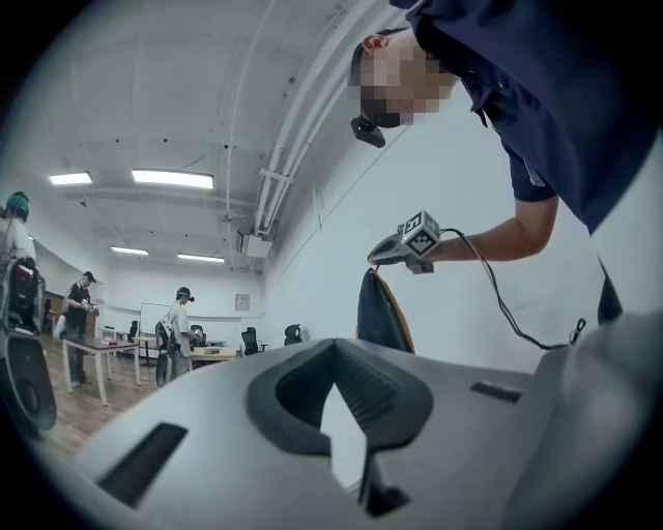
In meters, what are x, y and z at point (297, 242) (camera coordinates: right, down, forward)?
(-0.509, -0.308, 2.214)

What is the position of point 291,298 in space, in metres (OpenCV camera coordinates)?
(-0.638, 0.538, 2.331)

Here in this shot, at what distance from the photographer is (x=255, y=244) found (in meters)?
3.131

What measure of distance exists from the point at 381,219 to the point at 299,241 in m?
1.451

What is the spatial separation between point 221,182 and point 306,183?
5.493ft

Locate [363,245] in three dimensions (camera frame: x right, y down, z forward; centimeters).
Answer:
(20.4, -12.3, 103.9)

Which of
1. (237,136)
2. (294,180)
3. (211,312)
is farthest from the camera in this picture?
(211,312)

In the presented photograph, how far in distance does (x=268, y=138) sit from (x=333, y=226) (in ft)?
5.554

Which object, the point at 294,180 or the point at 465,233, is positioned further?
the point at 294,180

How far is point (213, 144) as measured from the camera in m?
1.645

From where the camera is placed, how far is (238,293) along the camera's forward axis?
15.226 ft

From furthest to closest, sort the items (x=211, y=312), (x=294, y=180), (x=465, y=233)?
(x=211, y=312)
(x=294, y=180)
(x=465, y=233)

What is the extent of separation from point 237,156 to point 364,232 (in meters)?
2.453

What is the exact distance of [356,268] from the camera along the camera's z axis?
1.078 meters

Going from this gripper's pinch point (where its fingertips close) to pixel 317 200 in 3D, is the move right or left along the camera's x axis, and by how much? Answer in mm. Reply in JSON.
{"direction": "left", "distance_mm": 187}

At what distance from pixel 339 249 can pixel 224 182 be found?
2.648 m

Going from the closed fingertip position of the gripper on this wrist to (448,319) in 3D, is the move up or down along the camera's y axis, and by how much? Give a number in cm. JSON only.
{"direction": "down", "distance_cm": 17.4}

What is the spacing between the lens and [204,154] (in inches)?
67.94

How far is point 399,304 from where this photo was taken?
0.755 metres

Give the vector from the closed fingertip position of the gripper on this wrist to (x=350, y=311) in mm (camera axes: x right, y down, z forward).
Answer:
(120, 288, 983)

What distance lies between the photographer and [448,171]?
0.554 metres

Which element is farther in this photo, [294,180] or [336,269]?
[294,180]

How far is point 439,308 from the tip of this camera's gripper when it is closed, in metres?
0.657

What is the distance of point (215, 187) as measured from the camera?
2341mm

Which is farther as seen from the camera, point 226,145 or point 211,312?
point 211,312

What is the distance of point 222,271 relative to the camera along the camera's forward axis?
14.737ft

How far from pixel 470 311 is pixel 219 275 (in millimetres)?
5770
